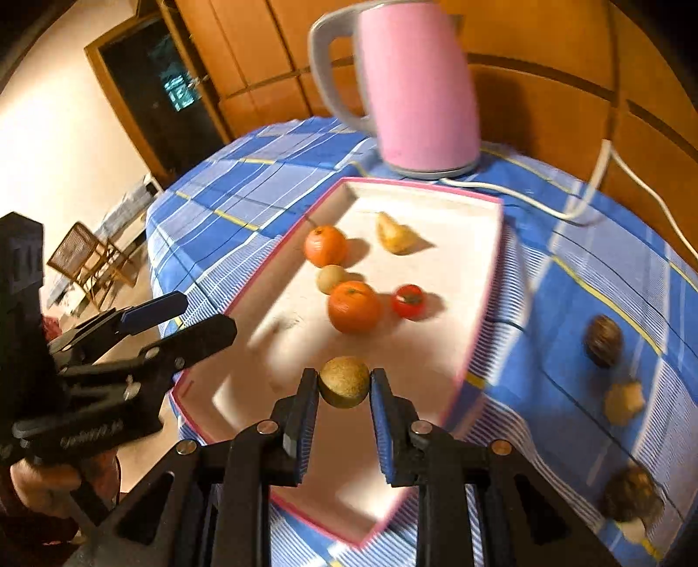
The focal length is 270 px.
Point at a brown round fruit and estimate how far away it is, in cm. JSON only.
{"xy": [343, 380], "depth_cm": 10.8}
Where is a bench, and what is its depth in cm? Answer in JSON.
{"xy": [567, 305], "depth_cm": 16.9}
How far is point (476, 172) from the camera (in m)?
0.290
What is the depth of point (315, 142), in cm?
49.2
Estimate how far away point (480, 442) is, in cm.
13.3
